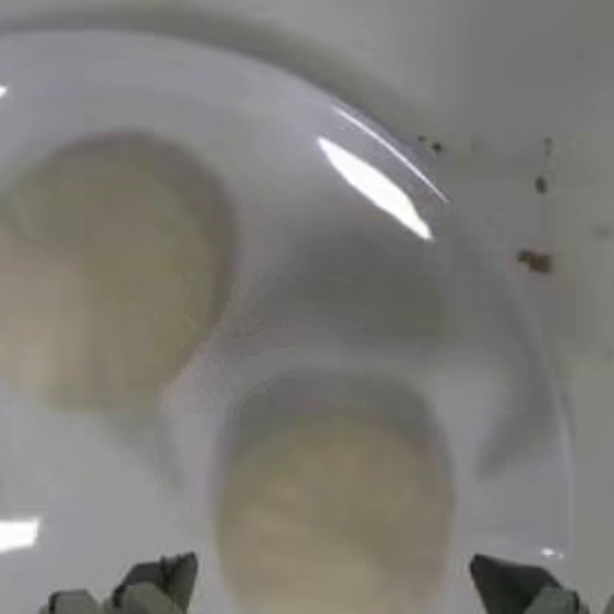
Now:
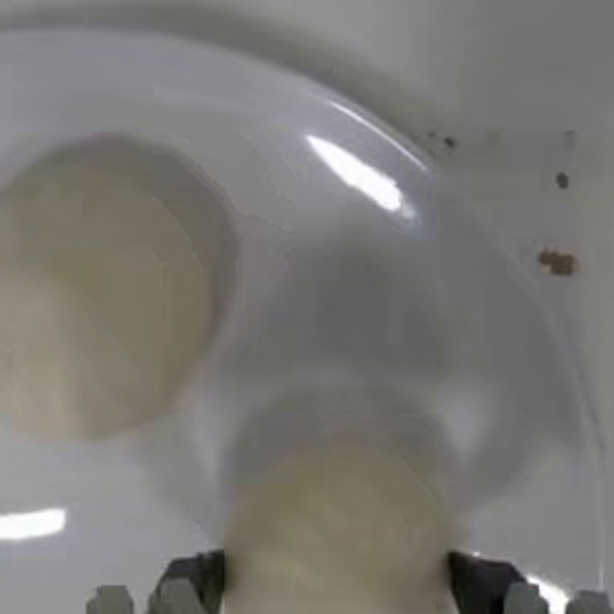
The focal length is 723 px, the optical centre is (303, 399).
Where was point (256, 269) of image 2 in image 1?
[257, 258]
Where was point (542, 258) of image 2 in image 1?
[521, 256]
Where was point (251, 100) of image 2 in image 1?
[256, 101]
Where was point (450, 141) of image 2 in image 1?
[437, 146]
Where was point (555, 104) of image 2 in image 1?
[537, 113]
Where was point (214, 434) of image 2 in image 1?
[214, 411]
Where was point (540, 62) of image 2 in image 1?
[523, 74]
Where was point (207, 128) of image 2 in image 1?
[215, 126]
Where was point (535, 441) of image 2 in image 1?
[513, 424]
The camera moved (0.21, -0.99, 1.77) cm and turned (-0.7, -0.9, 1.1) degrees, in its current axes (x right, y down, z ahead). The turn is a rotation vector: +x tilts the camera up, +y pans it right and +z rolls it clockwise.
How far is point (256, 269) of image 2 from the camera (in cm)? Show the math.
In image 1: (257, 258)
Lens distortion: small
Without the rotation = (257, 258) rotated by (0.7, 0.9, -1.1) degrees = (266, 250)
Disparity in y = 250 − 269 = -19 px
Pixels from centre = 250 − 399 = -149 px
Depth = (focal length × move down − pixels from centre × move ahead) / disparity = (723 × (-0.99) − (-149) × 1.77) / (-19) = (-715.77 − (-263.73)) / (-19) = -452.04 / (-19) = 23.8 cm
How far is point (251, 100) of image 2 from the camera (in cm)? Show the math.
In image 1: (256, 101)
Lens distortion: small
Without the rotation = (256, 101) rotated by (0.7, 0.9, -1.1) degrees = (261, 92)
Disparity in x = 261 − 251 = 10 px
Pixels from centre = 261 − 303 = -42 px
Depth = (focal length × move right − pixels from centre × move ahead) / disparity = (723 × 0.21 − (-42) × 1.77) / 10 = (151.83 − (-74.34)) / 10 = 226.17 / 10 = 22.6 cm
